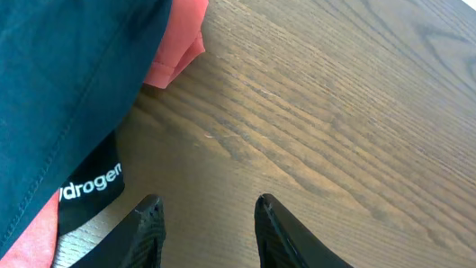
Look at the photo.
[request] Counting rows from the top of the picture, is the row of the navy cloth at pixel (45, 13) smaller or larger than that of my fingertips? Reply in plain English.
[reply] The row number is smaller for the navy cloth at pixel (45, 13).
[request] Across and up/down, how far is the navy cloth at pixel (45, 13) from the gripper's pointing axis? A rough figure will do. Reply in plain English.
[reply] Move the gripper 98 mm left and 47 mm up.
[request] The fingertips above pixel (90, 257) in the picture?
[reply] Yes.
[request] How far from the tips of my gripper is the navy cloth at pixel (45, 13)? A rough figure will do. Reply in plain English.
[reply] It's 153 mm.
